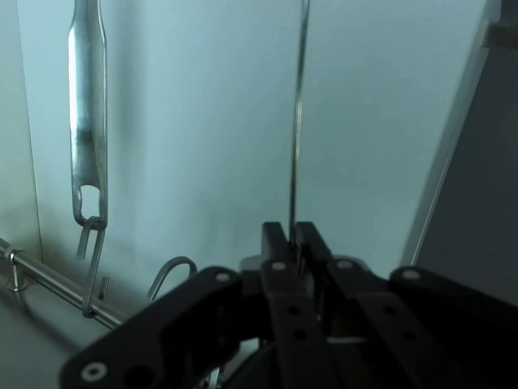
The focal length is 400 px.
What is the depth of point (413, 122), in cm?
18.3
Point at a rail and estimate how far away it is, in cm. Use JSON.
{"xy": [52, 279], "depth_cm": 30.0}
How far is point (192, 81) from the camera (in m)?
0.25
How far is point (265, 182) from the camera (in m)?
0.24
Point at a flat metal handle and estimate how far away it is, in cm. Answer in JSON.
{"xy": [87, 108], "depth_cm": 21.3}
